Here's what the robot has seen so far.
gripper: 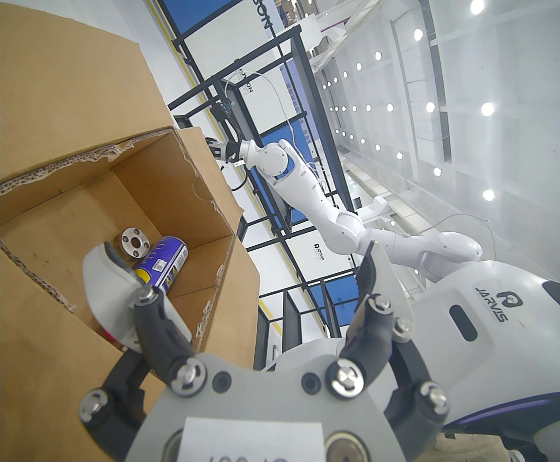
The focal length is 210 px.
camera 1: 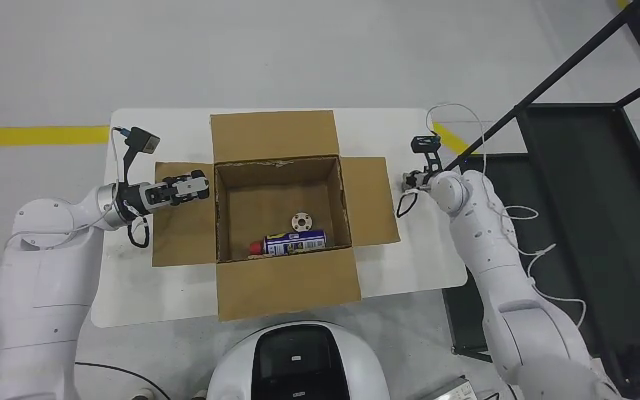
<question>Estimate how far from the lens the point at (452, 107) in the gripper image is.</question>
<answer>3.67 m</answer>
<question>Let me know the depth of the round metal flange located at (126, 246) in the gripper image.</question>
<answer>0.33 m</answer>
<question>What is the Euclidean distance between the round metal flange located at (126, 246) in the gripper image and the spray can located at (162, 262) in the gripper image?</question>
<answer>0.06 m</answer>
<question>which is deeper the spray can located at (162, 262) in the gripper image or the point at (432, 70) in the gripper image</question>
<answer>The point at (432, 70) in the gripper image</answer>
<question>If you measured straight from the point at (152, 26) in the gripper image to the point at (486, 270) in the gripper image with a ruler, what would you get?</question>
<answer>3.28 m</answer>
